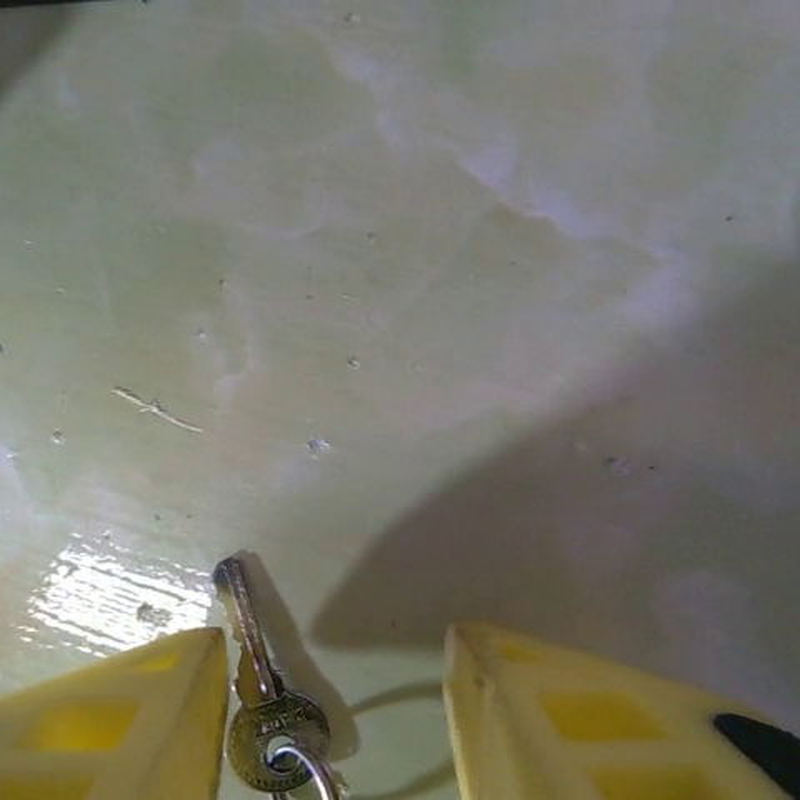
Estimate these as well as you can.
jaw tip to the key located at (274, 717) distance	1.5 centimeters.
